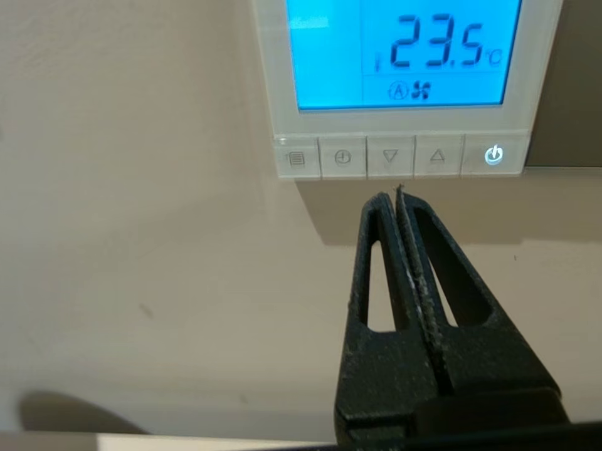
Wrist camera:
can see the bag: 0.
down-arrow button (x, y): column 390, row 156
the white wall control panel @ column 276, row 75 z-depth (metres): 0.124
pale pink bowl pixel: No pale pink bowl in this image.
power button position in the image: column 493, row 155
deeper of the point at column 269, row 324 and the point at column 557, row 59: point at column 269, row 324
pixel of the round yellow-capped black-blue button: Not in the image.
